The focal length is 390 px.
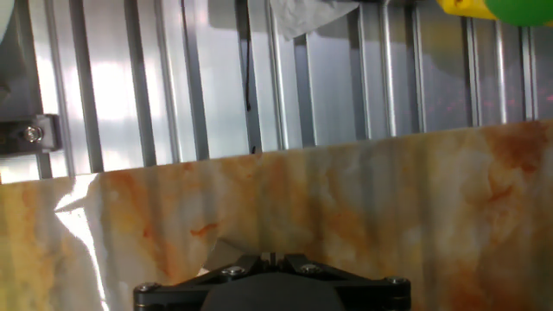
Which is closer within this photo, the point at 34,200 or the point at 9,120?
the point at 9,120

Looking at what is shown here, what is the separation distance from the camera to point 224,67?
28.5 centimetres

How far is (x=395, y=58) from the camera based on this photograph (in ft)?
0.927

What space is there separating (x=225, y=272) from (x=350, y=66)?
19.8 centimetres

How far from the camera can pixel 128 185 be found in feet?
0.958

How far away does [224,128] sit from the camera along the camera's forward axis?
289 mm

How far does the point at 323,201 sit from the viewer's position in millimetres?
290

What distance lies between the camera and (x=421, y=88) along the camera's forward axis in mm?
284

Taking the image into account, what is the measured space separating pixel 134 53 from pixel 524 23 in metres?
0.248

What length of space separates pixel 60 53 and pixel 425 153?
277 mm

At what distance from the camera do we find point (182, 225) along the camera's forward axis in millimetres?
294

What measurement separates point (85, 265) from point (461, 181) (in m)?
0.287

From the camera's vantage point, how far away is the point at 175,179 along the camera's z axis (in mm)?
291

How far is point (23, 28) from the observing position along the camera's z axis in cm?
28.6

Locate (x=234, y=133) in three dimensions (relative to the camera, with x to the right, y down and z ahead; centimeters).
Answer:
(-3.3, -1.4, 28.9)

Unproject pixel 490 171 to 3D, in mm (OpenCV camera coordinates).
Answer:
(153, 14, 284)

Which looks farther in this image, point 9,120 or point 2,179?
point 2,179

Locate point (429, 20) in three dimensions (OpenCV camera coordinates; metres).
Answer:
(0.108, -0.094, 0.280)

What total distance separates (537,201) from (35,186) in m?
0.371

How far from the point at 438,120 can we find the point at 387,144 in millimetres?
41
